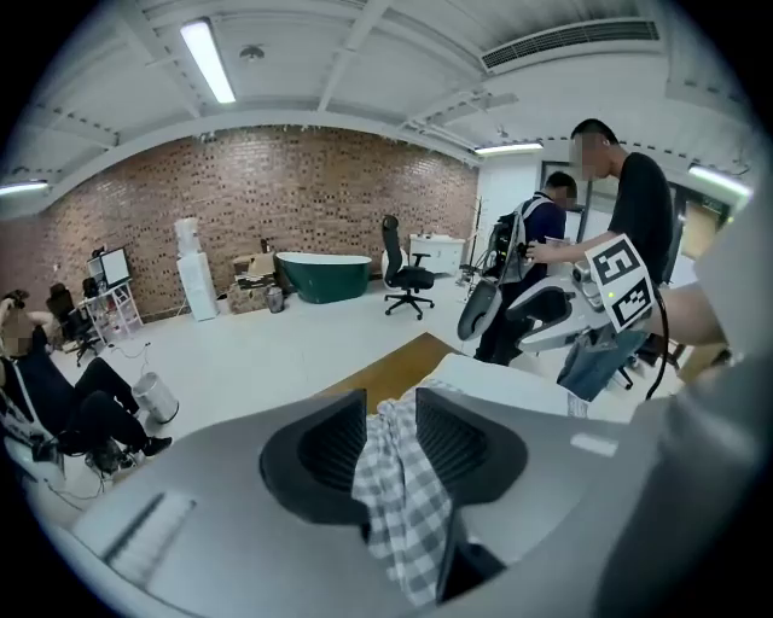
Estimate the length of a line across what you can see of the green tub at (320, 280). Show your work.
Physical size ≈ 108.6 cm
Opposite edges: (288, 276), (367, 281)
Apparent size = √((367 − 288)² + (281 − 276)²) = 79 px
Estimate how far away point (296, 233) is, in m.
2.416
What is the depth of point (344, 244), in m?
2.857
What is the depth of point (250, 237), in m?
2.095
